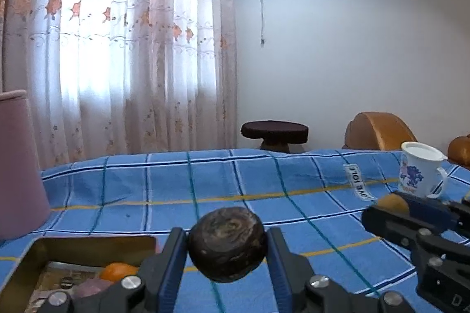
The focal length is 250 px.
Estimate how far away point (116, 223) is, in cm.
34.0
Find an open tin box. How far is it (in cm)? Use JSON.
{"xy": [39, 252], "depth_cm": 21.0}
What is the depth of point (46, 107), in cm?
82.5
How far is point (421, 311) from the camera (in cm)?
16.2
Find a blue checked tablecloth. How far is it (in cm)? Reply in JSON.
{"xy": [315, 177], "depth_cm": 44.1}
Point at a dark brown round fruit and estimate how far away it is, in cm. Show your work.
Position in the image: (227, 248)
Edge pixels: (192, 261), (263, 227)
Size in pixels = sqrt((263 - 192)^2 + (261 - 227)^2) = 79 px
Physical size ≈ 3.7 cm
Distance = focal length * physical size / size in pixels = 250 * 3.7 / 79 = 11.7 cm
